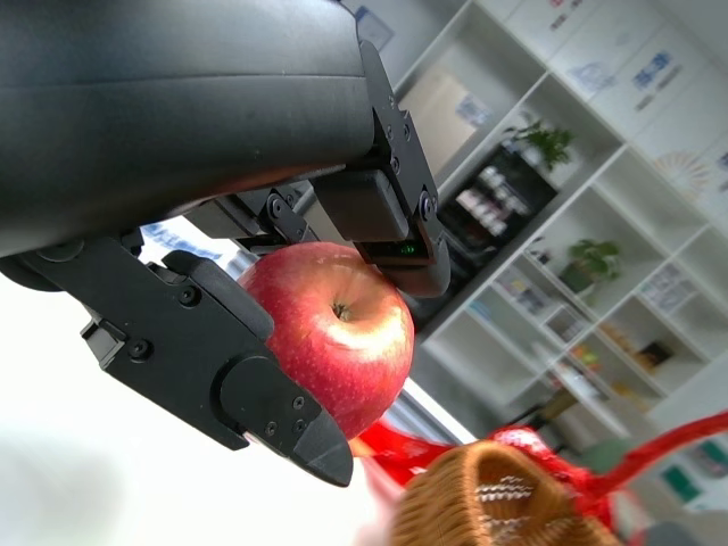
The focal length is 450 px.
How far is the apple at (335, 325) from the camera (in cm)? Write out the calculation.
Real size: about 6.3 cm
Opposite edges: (269, 255), (398, 393)
Size in the image = sqrt((398 - 269)^2 + (393 - 255)^2) = 189 px
Depth = focal length * real size / size in the image = 450 * 6.3 / 189 = 15.0 cm
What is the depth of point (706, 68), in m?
2.962
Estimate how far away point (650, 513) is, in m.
2.490
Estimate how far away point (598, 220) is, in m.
3.508
